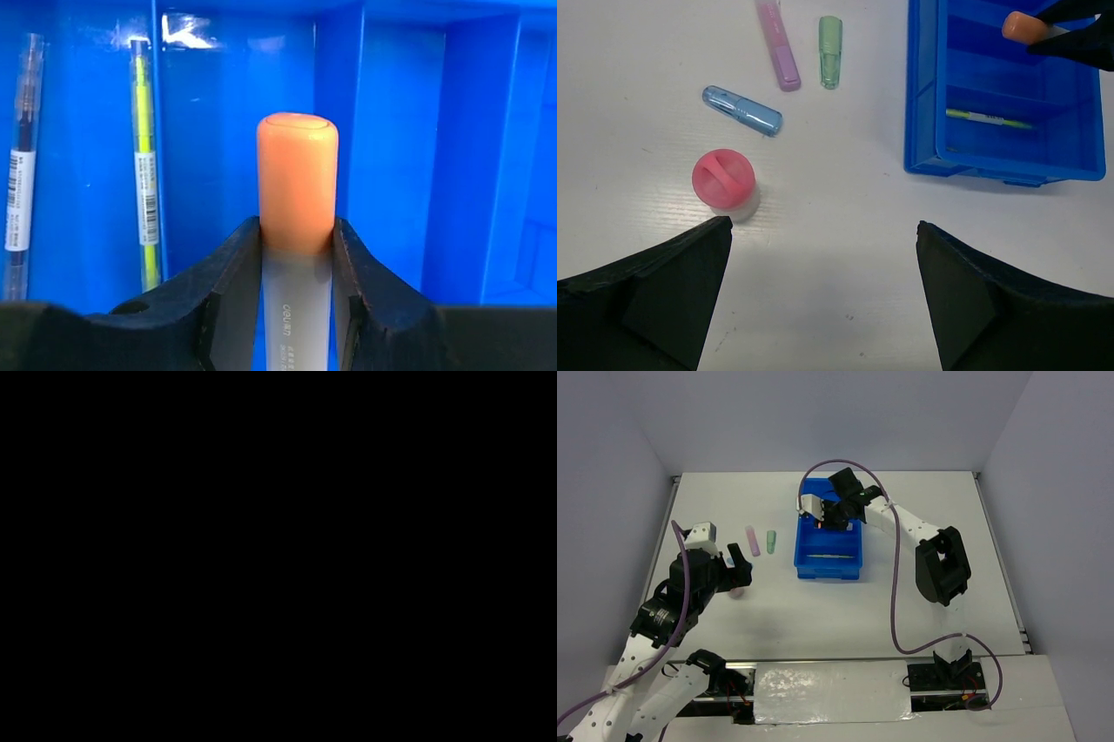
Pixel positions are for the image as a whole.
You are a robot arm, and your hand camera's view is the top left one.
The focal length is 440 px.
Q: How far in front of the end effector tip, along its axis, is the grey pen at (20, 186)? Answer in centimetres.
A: 4.0
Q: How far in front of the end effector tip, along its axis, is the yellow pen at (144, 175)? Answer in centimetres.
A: 5.4
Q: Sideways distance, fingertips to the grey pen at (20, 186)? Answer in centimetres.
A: 12.9 left
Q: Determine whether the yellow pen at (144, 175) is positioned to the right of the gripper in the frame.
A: Nope.
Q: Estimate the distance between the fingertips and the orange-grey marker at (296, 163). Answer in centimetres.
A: 3.5
